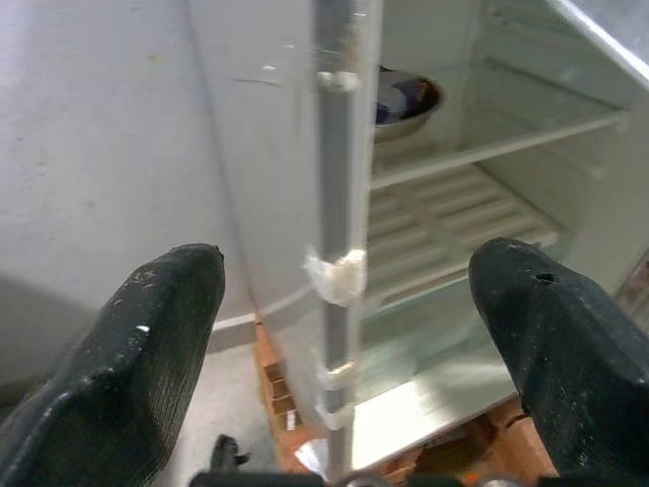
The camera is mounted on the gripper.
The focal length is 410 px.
- distance camera the surface at (309, 430)
[1] 0.10 m
[2] 0.34 m
[3] 0.60 m
[4] 0.19 m
- 3
- From this vantage point, how far off is the surface at (602, 44)?
[1] 0.11 m
[2] 0.35 m
[3] 0.19 m
[4] 0.06 m
- 3
- Could you estimate how far the surface at (380, 304) is from the camera?
[1] 0.47 m
[2] 0.27 m
- 1
- From this vantage point, how far off is the surface at (328, 424)?
[1] 0.43 m
[2] 0.86 m
- 1
- What's the camera depth reading for the surface at (487, 51)?
[1] 0.59 m
[2] 2.62 m
[3] 1.60 m
[4] 0.97 m
- 1
